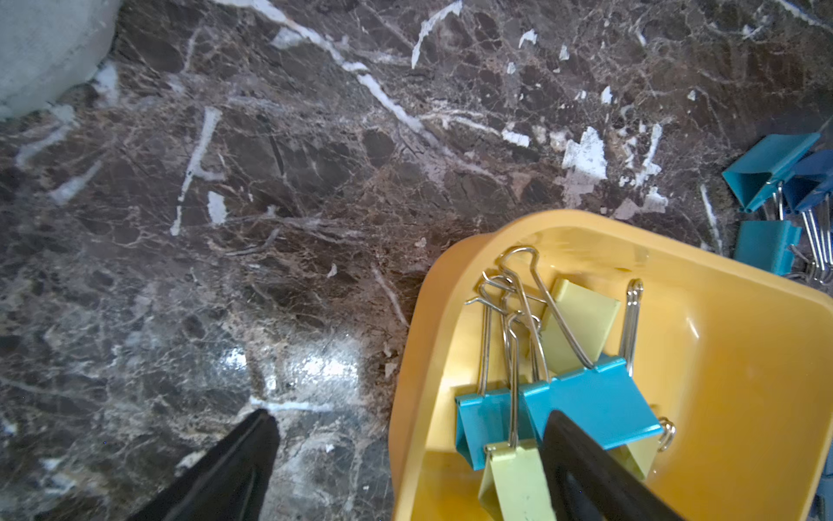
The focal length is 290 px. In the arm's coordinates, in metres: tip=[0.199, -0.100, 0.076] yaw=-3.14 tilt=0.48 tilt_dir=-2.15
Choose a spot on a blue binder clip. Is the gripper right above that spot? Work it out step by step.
Blue binder clip: at (753, 176)
Spot straight below the gripper: (409, 424)
Gap right in the image ≈ 0.264 m
Gap up in the image ≈ 0.097 m
Image right, in the arm's axes = (cos(yaw), sin(yaw)) = (cos(-3.14), sin(-3.14)) = (-1.000, -0.002)
Image up, in the arm's axes = (-sin(yaw), cos(yaw)) = (0.002, -1.000)
Move = gap right × image right + gap up × image up = 0.264 × (-1.000, -0.002) + 0.097 × (0.002, -1.000) = (-0.264, -0.098) m
Target = tip + move = (0.199, -0.100) + (-0.264, -0.098) = (-0.065, -0.198) m
Length of the move = √((-0.264)² + (-0.098)²) = 0.282 m
Lined up (within 0.02 m)? 0.282 ≥ 0.02, so no
